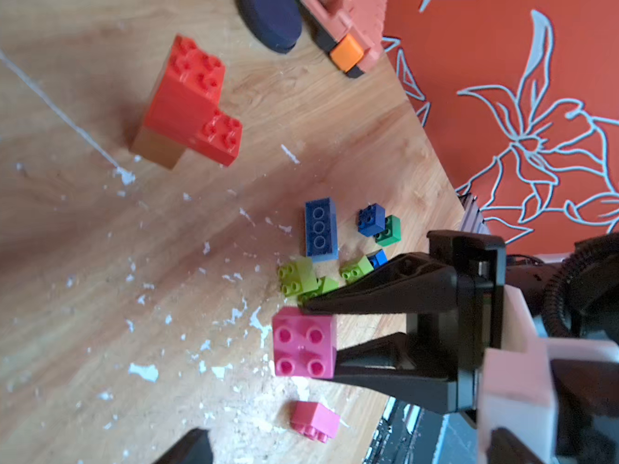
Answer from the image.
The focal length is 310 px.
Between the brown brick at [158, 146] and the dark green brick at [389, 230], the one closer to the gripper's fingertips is the brown brick.
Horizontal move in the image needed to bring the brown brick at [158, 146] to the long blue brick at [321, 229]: right.
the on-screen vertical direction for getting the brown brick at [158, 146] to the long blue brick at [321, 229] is down
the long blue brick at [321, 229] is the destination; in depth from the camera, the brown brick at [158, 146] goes farther
